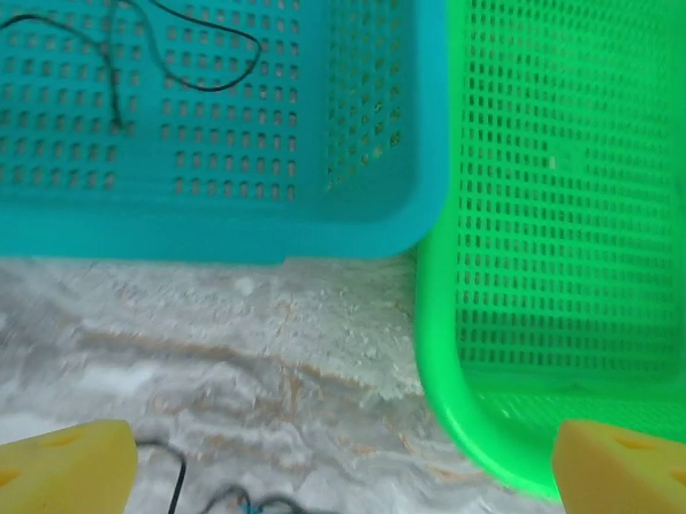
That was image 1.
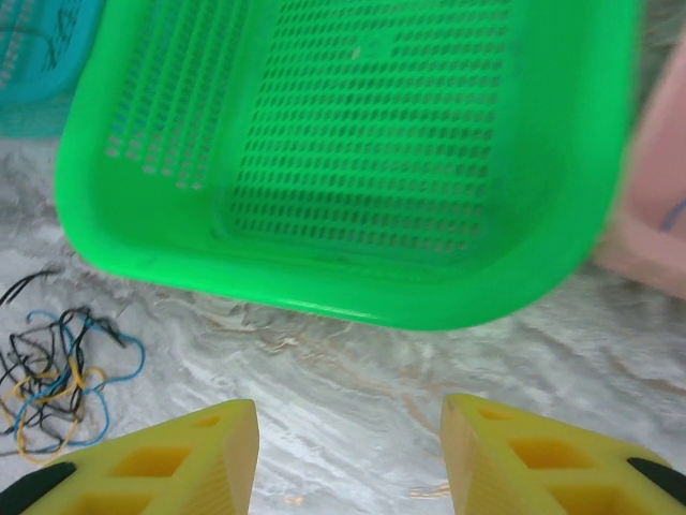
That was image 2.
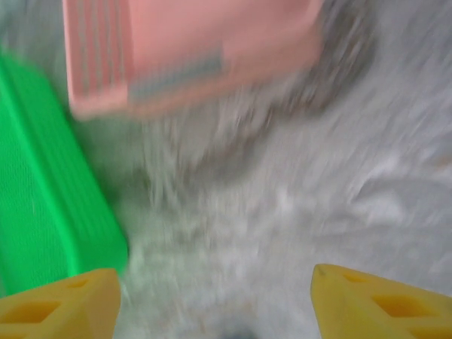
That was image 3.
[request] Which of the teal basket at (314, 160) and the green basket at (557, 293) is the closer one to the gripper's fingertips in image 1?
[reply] the teal basket
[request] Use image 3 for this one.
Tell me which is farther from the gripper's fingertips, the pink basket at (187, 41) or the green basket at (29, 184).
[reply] the green basket
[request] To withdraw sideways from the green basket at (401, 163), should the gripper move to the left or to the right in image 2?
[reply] left
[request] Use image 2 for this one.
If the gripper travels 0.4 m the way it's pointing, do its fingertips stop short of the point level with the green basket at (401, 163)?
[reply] no
